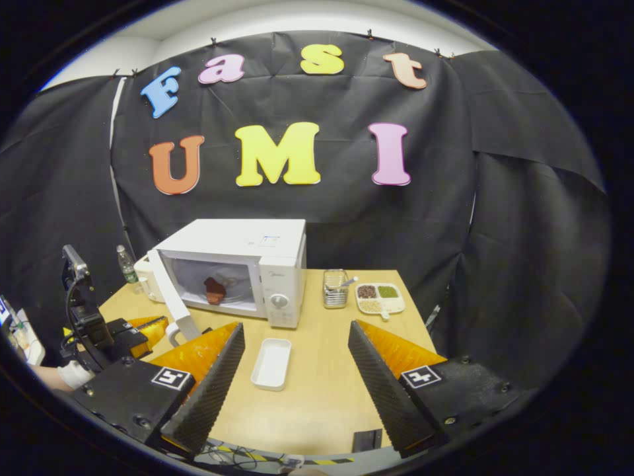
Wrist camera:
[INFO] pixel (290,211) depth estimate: 90.7 centimeters
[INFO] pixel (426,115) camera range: 68.8 centimeters
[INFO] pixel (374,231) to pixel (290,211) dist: 37.8 centimeters
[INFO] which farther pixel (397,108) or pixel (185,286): pixel (397,108)
